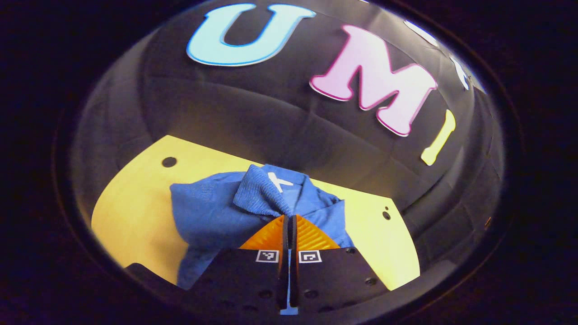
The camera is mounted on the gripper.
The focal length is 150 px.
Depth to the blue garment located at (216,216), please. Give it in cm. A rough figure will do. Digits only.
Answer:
25
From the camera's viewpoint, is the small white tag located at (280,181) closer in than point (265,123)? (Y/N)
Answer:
N
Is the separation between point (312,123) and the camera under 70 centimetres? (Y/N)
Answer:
Y
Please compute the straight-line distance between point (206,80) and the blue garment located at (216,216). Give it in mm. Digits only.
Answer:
409
